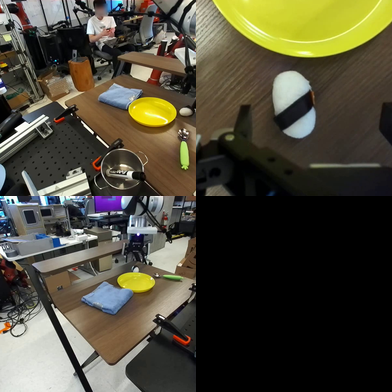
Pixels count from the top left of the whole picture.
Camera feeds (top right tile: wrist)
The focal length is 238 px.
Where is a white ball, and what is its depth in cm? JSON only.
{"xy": [290, 89], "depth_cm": 18.7}
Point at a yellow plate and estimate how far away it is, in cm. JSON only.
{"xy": [308, 47], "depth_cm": 20.1}
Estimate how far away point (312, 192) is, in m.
0.074
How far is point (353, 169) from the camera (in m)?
0.097
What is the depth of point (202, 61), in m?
0.208
